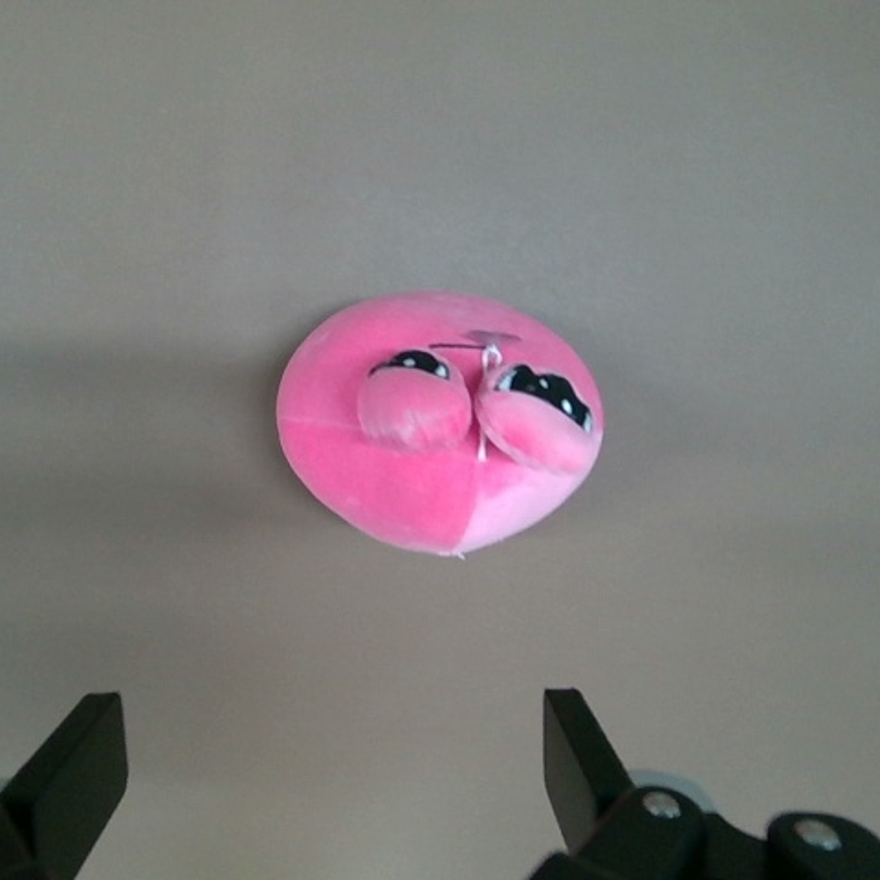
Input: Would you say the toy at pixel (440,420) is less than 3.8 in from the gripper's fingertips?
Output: No
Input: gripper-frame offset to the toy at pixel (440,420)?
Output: 1.4 in to the right, 2.1 in up, 5.1 in forward
